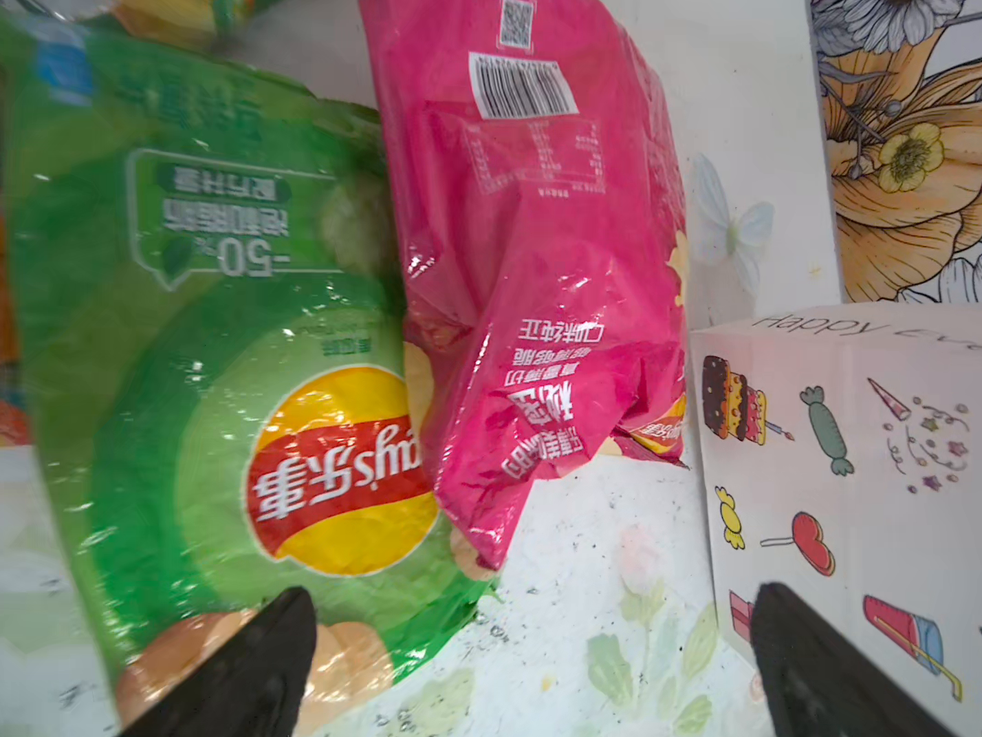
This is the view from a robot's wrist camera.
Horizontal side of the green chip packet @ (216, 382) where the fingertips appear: right
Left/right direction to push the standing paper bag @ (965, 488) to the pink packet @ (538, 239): left.
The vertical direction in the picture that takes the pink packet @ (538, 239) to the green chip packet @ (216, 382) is down.
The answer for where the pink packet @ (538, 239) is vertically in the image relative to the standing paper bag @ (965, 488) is up.
